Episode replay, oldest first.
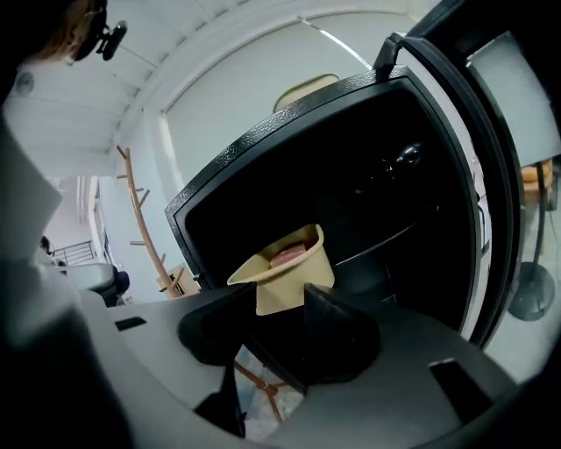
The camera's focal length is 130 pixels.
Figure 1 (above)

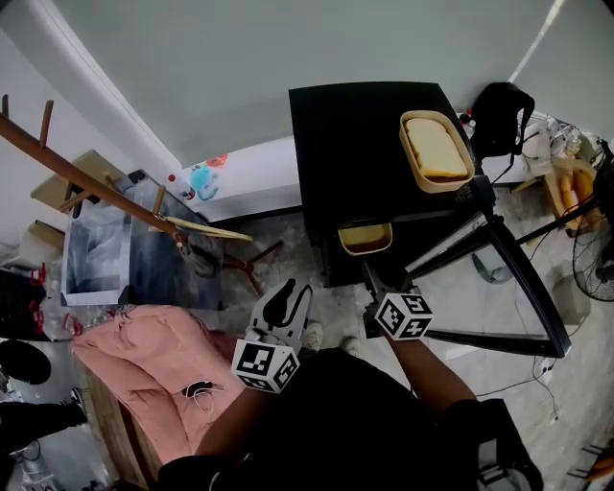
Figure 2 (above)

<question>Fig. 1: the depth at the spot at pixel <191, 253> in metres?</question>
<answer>0.152 m</answer>
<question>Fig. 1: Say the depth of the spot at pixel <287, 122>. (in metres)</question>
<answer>0.106 m</answer>
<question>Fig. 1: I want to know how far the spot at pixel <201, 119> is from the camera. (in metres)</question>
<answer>0.818 m</answer>
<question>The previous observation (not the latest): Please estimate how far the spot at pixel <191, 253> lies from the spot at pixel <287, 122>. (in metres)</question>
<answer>0.188 m</answer>
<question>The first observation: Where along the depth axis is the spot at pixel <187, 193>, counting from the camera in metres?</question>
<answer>0.137 m</answer>
